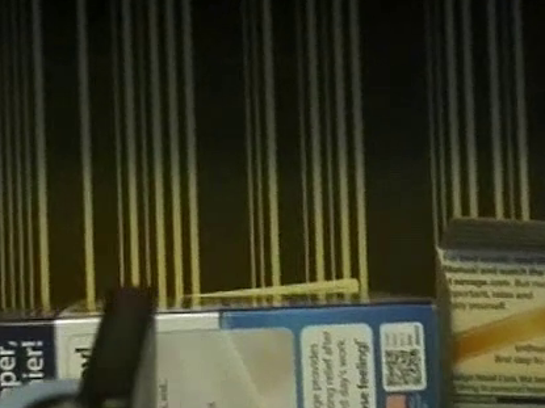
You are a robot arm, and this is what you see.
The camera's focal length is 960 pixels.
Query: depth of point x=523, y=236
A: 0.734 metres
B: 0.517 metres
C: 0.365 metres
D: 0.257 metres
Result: B: 0.517 metres
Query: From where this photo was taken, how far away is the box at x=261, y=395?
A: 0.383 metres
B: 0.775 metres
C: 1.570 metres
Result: A: 0.383 metres
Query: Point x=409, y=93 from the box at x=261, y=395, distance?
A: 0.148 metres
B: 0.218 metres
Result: B: 0.218 metres
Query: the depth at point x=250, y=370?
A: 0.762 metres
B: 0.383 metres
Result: B: 0.383 metres
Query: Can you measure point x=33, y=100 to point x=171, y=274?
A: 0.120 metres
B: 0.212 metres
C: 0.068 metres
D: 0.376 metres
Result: A: 0.120 metres
